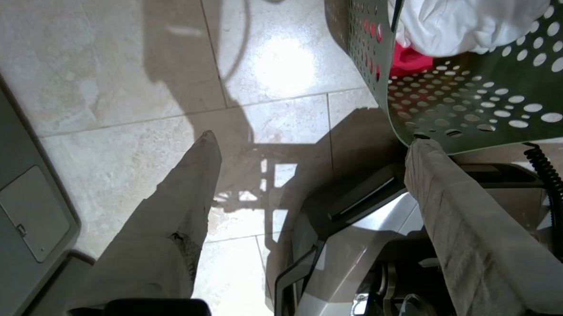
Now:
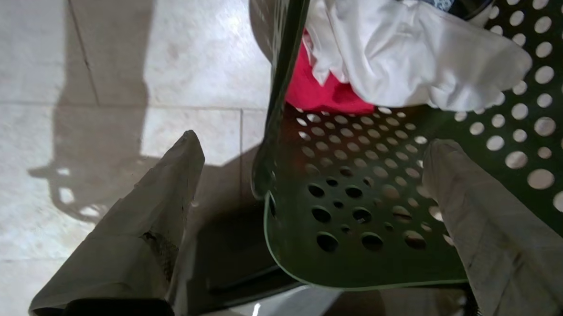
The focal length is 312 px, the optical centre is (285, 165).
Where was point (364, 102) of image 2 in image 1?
[424, 56]
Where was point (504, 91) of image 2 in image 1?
[538, 19]
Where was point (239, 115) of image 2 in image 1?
[325, 98]
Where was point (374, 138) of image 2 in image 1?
[439, 79]
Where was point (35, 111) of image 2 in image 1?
[186, 120]
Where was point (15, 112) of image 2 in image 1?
[174, 123]
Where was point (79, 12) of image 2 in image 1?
[215, 43]
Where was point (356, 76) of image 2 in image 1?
[417, 36]
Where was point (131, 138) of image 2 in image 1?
[248, 130]
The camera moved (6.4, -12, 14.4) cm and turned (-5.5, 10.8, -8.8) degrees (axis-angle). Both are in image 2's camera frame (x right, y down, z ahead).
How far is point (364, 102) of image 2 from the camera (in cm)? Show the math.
Match in image 1: (424, 56)
Lens distortion: small
With the camera's turn undone = (424, 56) rotated by (5.5, -10.8, 8.8) degrees = (378, 48)
Shift in y = 48 - 102 = -54 px
Pixels from centre = 48 - 165 = -117 px
Depth = (focal length * move down - pixels from centre * move ahead) / shift = (312 * (-12) - (-117) * 14.4) / (-54) = (-3744 - (-1684.8)) / (-54) = -2059.2 / (-54) = 38.1 cm
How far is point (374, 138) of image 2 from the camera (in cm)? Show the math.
Match in image 1: (439, 79)
Lens distortion: small
With the camera's turn undone = (439, 79) rotated by (5.5, -10.8, 8.8) degrees = (387, 73)
Shift in y = 73 - 138 = -65 px
Pixels from centre = 73 - 165 = -92 px
Depth = (focal length * move down - pixels from centre * move ahead) / shift = (312 * (-12) - (-92) * 14.4) / (-65) = (-3744 - (-1324.8)) / (-65) = -2419.2 / (-65) = 37.2 cm
